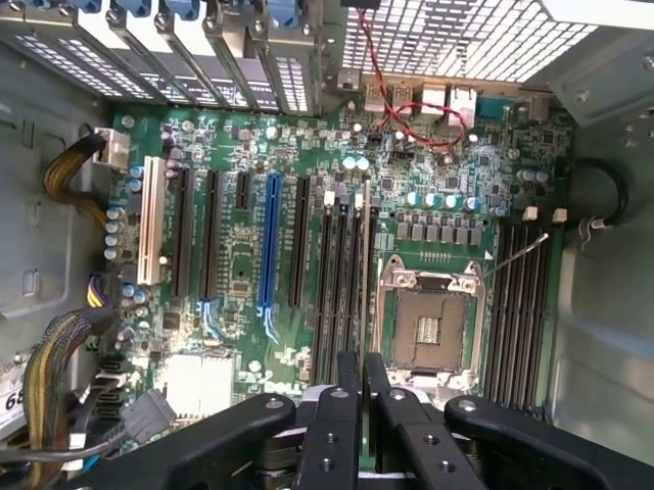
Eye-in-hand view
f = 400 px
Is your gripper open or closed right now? My gripper looks closed or very nearly closed, with its fingers close together.
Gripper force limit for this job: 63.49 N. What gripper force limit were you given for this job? 63.49 N.
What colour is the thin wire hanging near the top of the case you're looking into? Red.
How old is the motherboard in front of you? Can't tell from the photo.
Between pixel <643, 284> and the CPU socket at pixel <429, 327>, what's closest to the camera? pixel <643, 284>
